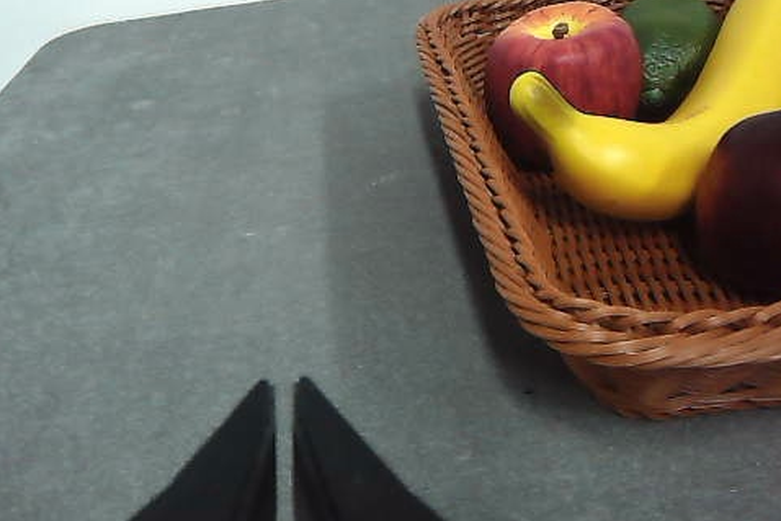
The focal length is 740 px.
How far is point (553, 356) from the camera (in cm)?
27.5
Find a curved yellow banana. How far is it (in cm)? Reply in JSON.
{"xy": [626, 169], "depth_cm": 28.1}
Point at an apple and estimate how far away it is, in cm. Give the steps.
Position in the image: (747, 185)
Edges: (745, 120), (745, 291)
Apparent size = 291 - 120 = 171 px
Actual size: about 6.0 cm
Depth = focal length * actual size / apparent size = 740 * 6.0 / 171 = 26.0 cm
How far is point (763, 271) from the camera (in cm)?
24.5
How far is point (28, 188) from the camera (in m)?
0.456
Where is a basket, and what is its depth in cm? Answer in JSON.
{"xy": [662, 343], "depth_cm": 19.5}
